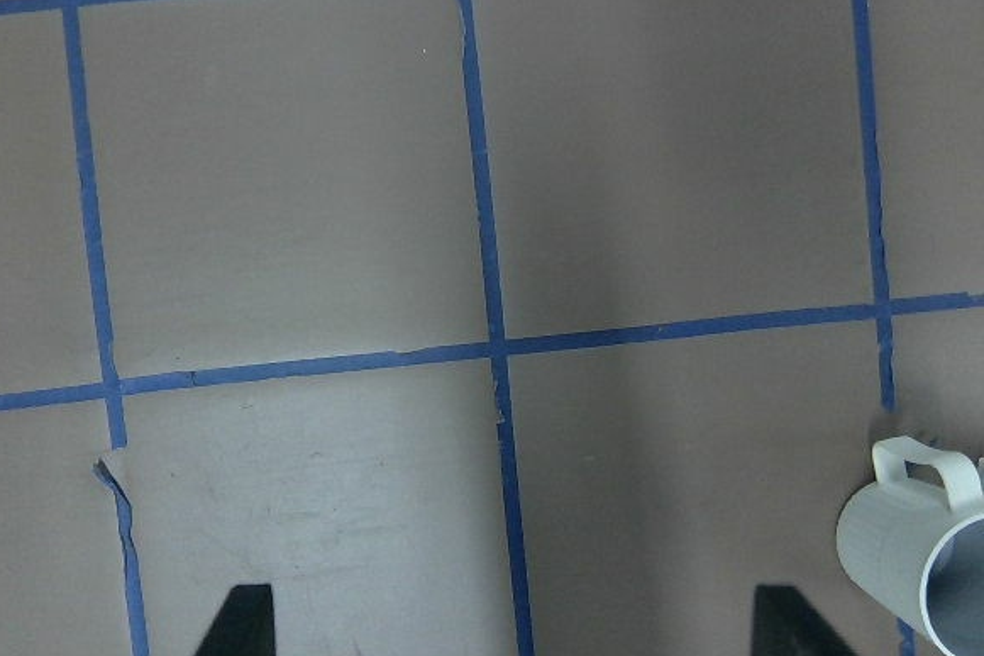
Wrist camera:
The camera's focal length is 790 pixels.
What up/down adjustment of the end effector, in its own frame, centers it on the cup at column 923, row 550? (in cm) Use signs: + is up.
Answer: -9
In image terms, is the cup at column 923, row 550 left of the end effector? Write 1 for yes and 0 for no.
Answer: 0
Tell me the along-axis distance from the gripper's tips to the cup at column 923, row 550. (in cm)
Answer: 24
